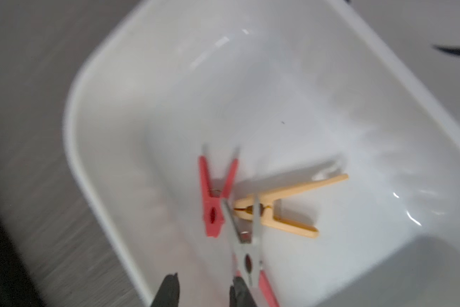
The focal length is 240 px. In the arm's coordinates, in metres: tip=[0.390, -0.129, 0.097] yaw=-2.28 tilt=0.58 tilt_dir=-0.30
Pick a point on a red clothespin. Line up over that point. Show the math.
Red clothespin: at (213, 202)
Going straight down, the gripper lands at: (238, 238)
Gap right in the image ≈ -0.019 m
Gap up in the image ≈ 0.021 m
Image right, in the arm's axes = (cos(yaw), sin(yaw)) = (cos(-2.28), sin(-2.28)) = (-0.651, -0.759)
Image up, in the arm's axes = (-sin(yaw), cos(yaw)) = (0.759, -0.651)
Move = gap right × image right + gap up × image up = -0.019 × (-0.651, -0.759) + 0.021 × (0.759, -0.651) = (0.028, 0.001) m
Goal = tip + move = (0.390, -0.129) + (0.028, 0.001) = (0.418, -0.128) m
Distance to move = √(0.028² + 0.001²) = 0.028 m
Lined up before the move (within 0.02 m)? 0.028 ≥ 0.02, so no
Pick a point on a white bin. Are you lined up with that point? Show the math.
White bin: at (69, 129)
Going straight down, the gripper lands at: (238, 238)
Gap right in the image ≈ -0.096 m
Gap up in the image ≈ 0.065 m
Image right, in the arm's axes = (cos(yaw), sin(yaw)) = (cos(-2.28), sin(-2.28)) = (-0.651, -0.759)
Image up, in the arm's axes = (-sin(yaw), cos(yaw)) = (0.759, -0.651)
Move = gap right × image right + gap up × image up = -0.096 × (-0.651, -0.759) + 0.065 × (0.759, -0.651) = (0.112, 0.031) m
Goal = tip + move = (0.390, -0.129) + (0.112, 0.031) = (0.502, -0.098) m
Distance to move = √(0.112² + 0.031²) = 0.116 m
Lined up (within 0.02 m)? 0.116 ≥ 0.02, so no
